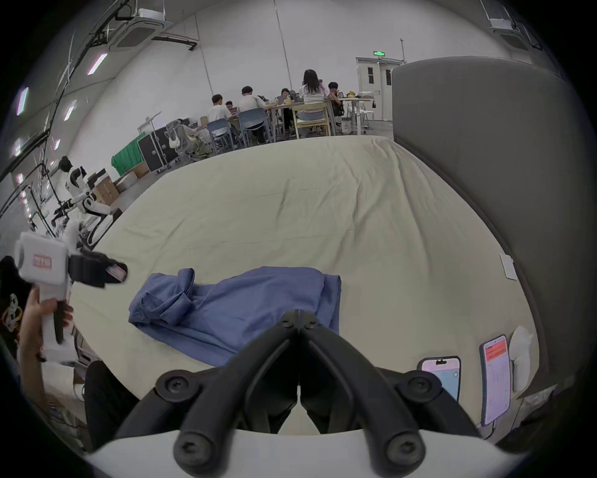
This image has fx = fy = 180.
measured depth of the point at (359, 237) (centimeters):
38
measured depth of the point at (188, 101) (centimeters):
417
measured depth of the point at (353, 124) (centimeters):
303
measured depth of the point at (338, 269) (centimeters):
33
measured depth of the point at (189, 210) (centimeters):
62
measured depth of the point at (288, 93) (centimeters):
347
